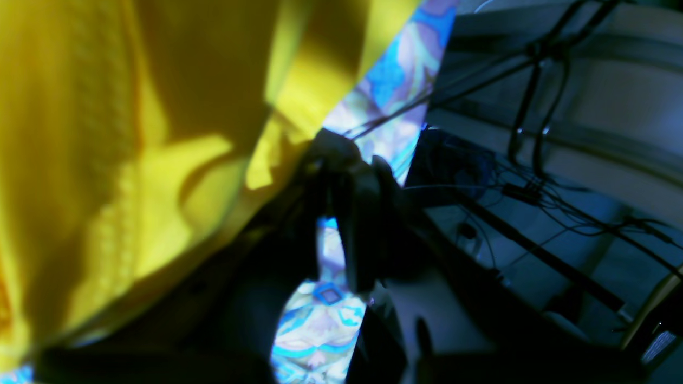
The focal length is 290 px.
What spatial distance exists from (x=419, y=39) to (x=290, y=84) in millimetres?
43

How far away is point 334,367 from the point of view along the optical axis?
6.35 inches

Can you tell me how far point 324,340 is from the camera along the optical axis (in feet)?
0.486

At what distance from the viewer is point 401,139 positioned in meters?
0.110

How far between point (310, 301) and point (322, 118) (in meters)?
0.081

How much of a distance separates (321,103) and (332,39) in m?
0.019

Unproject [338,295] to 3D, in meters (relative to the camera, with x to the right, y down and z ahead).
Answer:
(-0.001, 0.048, 0.136)

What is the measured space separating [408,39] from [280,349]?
0.142 m

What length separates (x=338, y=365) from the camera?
0.162 metres

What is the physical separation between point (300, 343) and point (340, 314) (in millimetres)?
24

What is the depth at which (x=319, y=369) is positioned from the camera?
15.7 cm

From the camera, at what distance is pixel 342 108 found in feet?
0.319

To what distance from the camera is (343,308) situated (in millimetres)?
141

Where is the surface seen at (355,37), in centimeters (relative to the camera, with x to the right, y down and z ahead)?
(0.4, -4.6, 8.7)

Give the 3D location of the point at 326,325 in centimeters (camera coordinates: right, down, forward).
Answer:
(-0.7, 6.5, 14.3)

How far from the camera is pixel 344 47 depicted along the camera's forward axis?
0.288 feet

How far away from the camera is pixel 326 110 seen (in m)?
0.096

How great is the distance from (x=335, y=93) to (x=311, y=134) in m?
0.015
